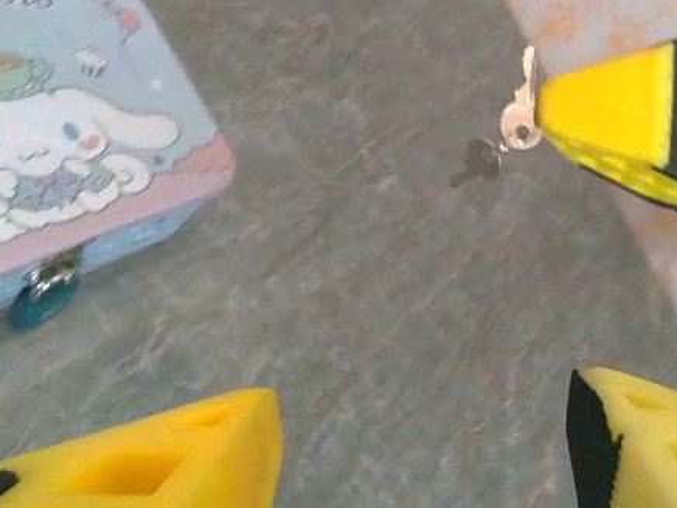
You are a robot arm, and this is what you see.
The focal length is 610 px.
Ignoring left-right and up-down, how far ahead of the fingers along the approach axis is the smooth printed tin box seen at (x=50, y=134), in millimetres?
160 millimetres
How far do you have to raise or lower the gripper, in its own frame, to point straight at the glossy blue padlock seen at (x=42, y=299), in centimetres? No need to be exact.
9 centimetres down
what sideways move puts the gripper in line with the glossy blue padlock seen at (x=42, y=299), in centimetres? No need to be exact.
16 centimetres to the left
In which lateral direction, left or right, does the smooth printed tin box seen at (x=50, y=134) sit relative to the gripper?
Left
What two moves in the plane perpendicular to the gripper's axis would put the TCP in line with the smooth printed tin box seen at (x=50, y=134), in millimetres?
153 millimetres to the left and 22 millimetres down
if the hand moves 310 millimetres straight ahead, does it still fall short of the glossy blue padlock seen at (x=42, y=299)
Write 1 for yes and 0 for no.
0
